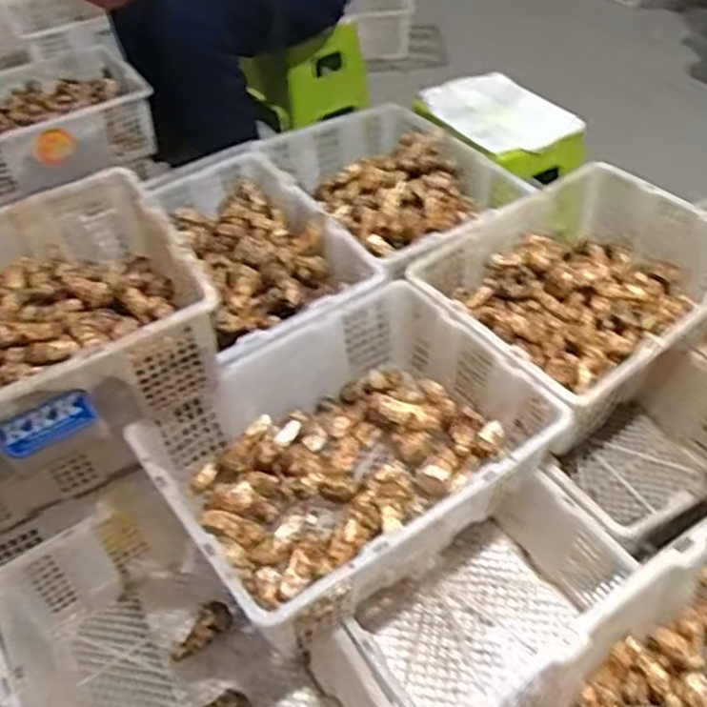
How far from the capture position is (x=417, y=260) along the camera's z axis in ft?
3.88

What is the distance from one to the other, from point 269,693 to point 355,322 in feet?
1.89

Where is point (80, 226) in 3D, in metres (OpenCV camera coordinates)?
(-0.448, -0.209, 1.185)

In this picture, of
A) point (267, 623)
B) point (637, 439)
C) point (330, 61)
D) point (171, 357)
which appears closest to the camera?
point (267, 623)

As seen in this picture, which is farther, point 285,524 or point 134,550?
point 134,550

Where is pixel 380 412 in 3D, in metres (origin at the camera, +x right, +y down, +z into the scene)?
(0.039, 0.085, 1.048)

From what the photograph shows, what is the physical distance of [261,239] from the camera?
1.29 m

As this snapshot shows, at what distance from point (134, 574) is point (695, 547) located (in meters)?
0.83

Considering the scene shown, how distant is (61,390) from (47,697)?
0.40 meters

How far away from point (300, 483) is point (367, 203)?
605 millimetres

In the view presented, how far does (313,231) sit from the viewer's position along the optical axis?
1225 millimetres

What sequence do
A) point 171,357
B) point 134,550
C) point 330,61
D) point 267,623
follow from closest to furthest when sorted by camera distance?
1. point 267,623
2. point 171,357
3. point 134,550
4. point 330,61

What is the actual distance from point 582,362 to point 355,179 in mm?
615

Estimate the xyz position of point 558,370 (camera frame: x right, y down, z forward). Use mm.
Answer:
(313, 25, 1103)

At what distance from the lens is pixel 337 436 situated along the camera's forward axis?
1.08 metres

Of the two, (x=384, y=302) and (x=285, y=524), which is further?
(x=384, y=302)

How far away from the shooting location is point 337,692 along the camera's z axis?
3.395 feet

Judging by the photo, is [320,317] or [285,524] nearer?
[285,524]

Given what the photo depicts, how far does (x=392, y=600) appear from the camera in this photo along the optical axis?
3.713ft

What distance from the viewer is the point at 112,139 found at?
175.2 cm

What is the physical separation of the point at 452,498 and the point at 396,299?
0.39 meters

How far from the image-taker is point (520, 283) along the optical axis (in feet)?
3.88

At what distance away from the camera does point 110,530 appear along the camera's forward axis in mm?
1093
